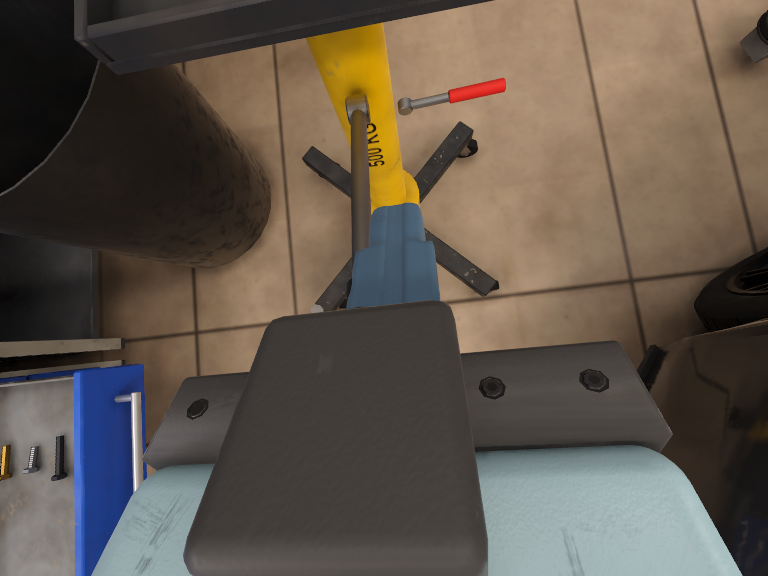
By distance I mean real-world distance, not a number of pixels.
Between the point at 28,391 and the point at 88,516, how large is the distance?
312mm

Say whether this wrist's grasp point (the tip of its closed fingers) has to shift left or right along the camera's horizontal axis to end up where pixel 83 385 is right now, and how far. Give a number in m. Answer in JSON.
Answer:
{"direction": "left", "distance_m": 0.460}

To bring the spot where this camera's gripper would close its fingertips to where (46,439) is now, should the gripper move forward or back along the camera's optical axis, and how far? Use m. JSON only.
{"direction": "forward", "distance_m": 0.502}

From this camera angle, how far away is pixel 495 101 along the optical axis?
1.130m

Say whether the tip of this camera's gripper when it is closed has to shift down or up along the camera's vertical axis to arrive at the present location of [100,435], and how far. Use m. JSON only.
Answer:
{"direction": "down", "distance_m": 0.254}

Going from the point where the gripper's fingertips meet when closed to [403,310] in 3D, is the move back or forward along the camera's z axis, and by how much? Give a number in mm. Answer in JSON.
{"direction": "back", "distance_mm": 101}

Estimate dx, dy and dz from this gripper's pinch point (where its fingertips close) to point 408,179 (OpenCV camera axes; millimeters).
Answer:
(49, -225, 667)

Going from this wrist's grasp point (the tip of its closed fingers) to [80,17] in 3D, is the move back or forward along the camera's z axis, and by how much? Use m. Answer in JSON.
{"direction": "forward", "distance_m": 0.043}

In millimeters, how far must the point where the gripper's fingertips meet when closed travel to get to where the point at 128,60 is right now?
207

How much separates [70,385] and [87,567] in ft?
1.014

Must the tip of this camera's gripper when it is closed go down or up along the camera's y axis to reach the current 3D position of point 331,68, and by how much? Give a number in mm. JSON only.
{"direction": "up", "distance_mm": 202}

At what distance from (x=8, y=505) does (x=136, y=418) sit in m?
0.343

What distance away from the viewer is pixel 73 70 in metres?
0.861

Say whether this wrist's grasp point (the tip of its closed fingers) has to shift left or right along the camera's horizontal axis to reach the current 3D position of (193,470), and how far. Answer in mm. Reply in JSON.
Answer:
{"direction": "left", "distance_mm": 42}

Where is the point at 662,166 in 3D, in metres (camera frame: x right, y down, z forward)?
(0.817, -0.357, 1.052)

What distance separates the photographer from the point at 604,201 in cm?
105.9

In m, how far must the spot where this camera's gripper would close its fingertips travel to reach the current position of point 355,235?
0.145

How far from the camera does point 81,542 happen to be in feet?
1.677

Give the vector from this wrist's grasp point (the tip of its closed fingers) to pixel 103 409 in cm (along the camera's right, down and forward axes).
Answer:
(-45.1, 21.7, 41.2)

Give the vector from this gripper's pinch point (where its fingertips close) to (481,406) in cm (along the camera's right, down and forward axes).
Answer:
(1.0, 4.6, -9.2)
